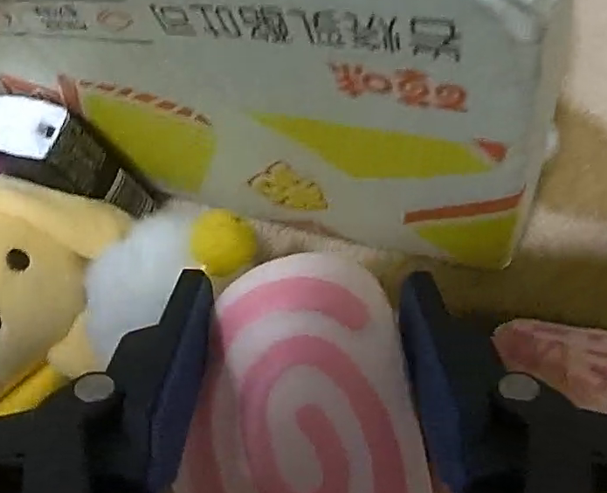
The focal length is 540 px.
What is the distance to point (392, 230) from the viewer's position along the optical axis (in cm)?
15.1

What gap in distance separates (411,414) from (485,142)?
5.3 centimetres

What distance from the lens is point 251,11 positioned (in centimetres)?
8.2

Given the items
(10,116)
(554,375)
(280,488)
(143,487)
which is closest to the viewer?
(143,487)

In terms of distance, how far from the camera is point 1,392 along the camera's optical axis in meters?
0.14

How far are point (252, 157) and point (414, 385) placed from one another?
0.07 meters

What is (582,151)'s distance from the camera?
16.4 cm

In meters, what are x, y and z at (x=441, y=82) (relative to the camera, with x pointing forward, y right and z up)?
(0.083, 0.023, 0.026)

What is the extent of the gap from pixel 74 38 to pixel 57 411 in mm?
82

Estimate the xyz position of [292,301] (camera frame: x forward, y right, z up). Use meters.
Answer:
(0.104, -0.002, -0.011)

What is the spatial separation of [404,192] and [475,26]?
6.0 cm

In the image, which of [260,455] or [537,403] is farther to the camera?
[260,455]

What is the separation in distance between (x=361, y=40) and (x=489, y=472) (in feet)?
0.22

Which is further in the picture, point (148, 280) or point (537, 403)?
point (148, 280)

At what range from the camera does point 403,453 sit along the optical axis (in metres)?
0.10

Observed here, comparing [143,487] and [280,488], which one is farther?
[280,488]

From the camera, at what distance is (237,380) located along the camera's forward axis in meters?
0.10

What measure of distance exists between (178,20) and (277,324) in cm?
6.0

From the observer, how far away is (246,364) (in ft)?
0.33

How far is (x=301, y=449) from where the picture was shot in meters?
0.09

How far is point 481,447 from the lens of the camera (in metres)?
0.07

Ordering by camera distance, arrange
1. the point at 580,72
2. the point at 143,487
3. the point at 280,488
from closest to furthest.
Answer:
the point at 143,487 → the point at 280,488 → the point at 580,72

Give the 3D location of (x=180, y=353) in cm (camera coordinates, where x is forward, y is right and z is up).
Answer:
(9.2, -2.1, -1.9)
